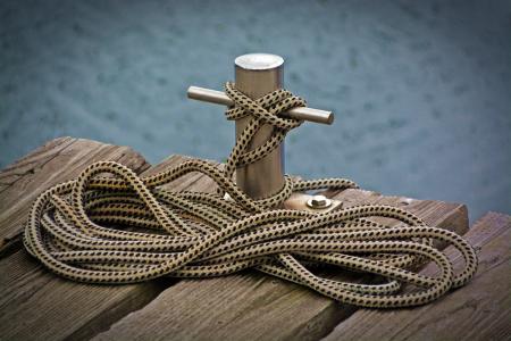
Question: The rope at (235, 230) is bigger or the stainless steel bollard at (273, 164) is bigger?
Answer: rope

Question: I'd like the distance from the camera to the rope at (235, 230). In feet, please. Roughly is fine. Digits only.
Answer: 5

